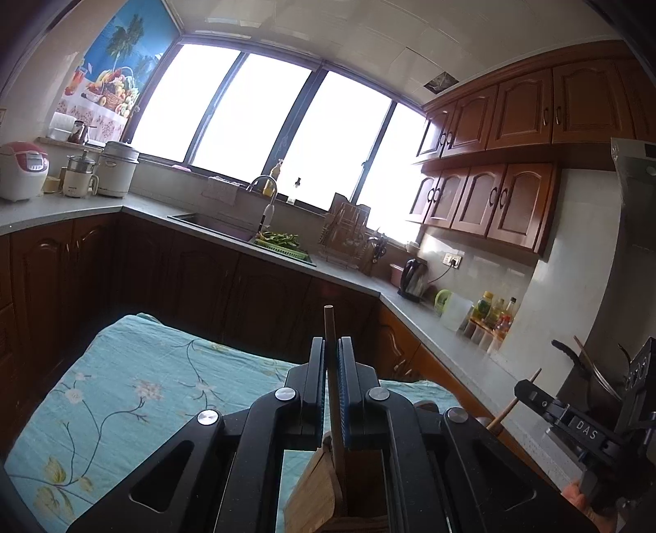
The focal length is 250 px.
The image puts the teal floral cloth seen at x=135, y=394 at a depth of 0.2 metres.
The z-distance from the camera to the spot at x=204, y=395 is 0.3 metres.
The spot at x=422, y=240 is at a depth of 2.1 metres.
